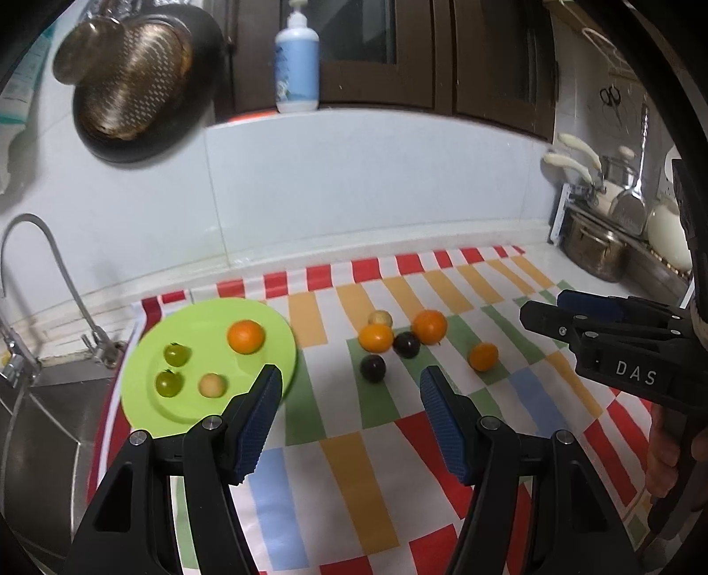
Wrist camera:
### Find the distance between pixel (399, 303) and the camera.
36.3 cm.

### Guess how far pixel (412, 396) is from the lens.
24.7 cm.

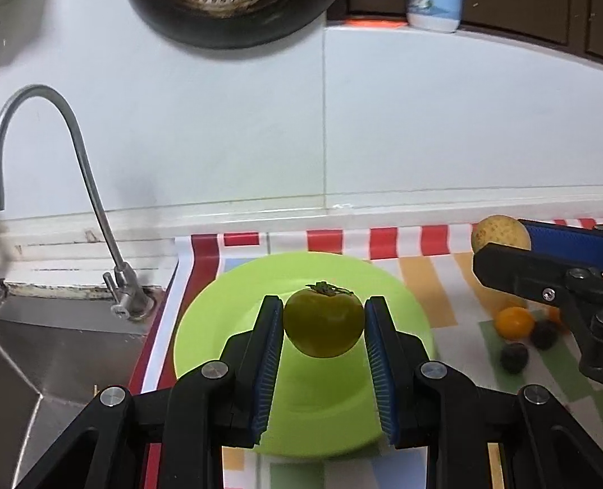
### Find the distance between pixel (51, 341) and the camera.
31.3 cm.

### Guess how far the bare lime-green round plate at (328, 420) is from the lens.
22.5 cm.

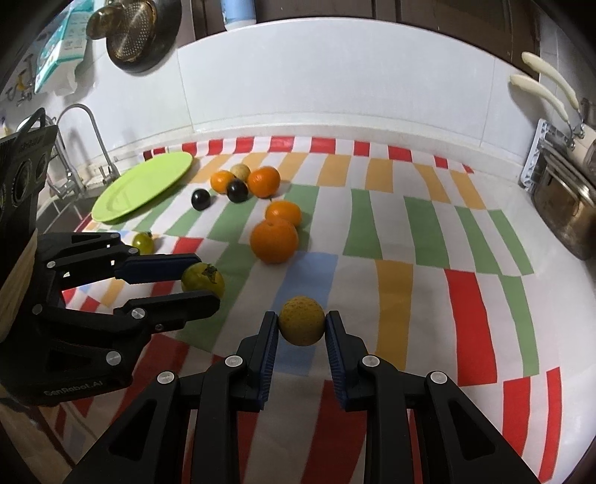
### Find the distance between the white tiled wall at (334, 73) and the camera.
28.6 cm.

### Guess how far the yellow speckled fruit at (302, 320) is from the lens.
10.8 cm.

